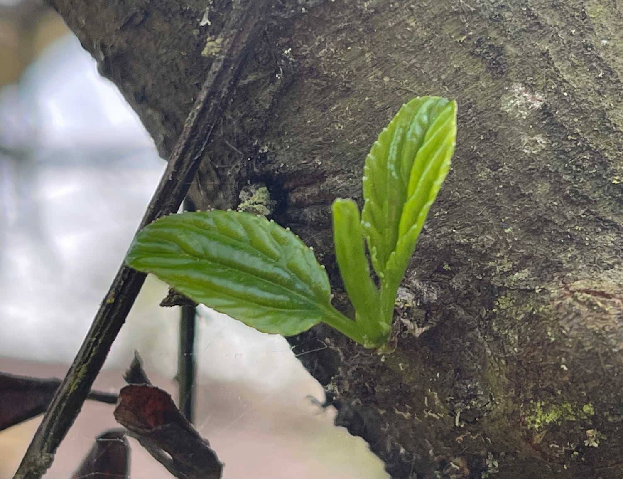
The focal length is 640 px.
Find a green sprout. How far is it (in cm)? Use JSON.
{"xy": [288, 266], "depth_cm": 9.5}
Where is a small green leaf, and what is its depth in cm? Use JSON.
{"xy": [404, 184], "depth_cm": 8.8}
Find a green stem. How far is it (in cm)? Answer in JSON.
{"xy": [345, 325], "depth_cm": 9.6}
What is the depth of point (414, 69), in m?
0.109
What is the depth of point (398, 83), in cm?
10.9
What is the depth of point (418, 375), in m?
0.107
